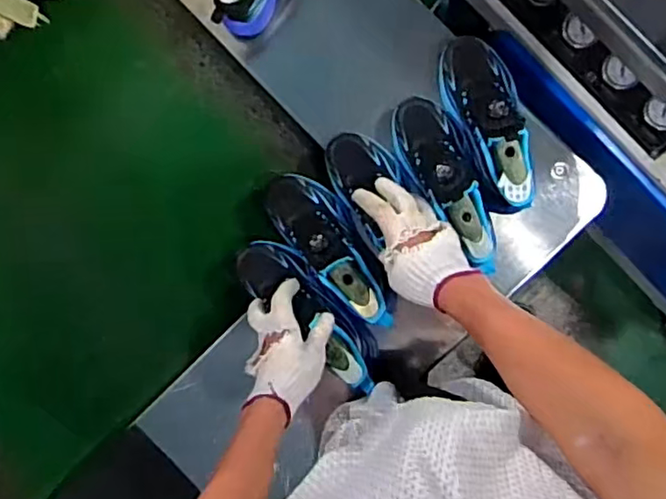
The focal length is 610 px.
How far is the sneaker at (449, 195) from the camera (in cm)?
76.4
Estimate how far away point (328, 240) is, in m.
0.74
